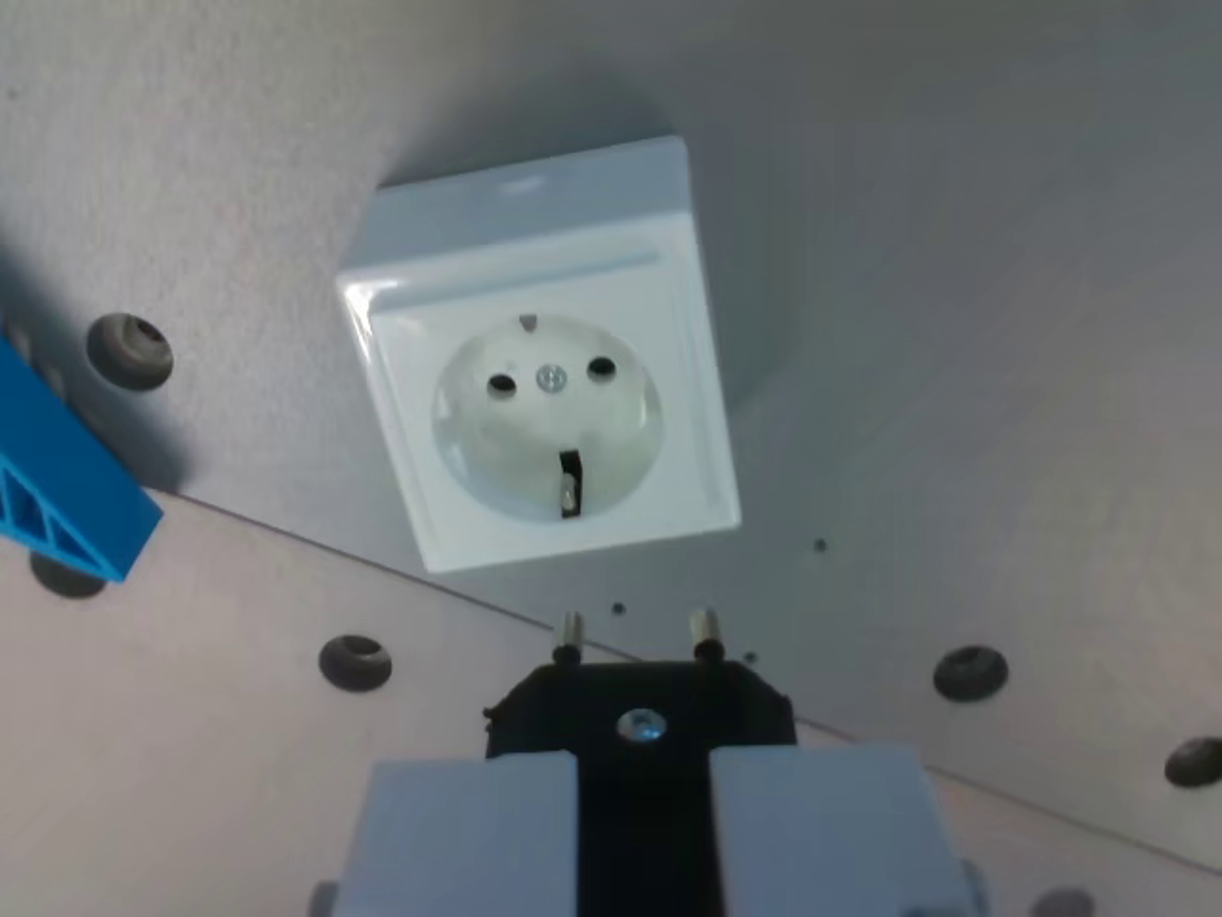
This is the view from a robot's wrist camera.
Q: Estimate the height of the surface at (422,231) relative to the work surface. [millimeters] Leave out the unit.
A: 32
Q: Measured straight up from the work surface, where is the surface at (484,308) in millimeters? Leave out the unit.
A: 49
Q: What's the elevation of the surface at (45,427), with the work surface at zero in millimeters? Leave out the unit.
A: 18
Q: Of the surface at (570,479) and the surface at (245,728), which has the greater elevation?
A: surface at (570,479)
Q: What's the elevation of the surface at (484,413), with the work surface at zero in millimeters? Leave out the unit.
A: 37
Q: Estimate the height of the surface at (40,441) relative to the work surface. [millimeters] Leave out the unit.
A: 22
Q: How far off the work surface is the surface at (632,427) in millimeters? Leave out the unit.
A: 39
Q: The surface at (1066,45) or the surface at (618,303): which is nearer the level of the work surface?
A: surface at (1066,45)
